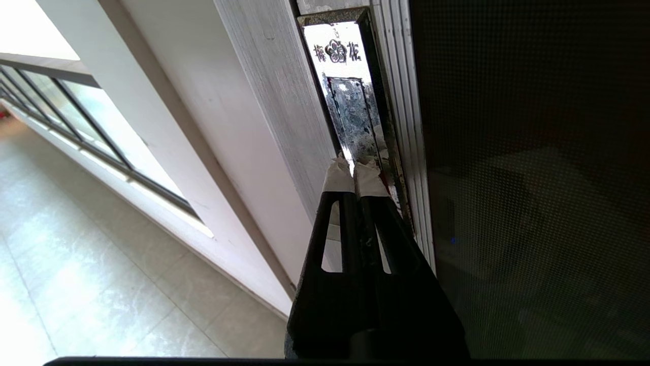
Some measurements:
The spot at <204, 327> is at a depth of 1.76 metres.
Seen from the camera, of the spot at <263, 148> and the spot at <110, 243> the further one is the spot at <110, 243>.
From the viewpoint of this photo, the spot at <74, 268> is 2.51 metres away.
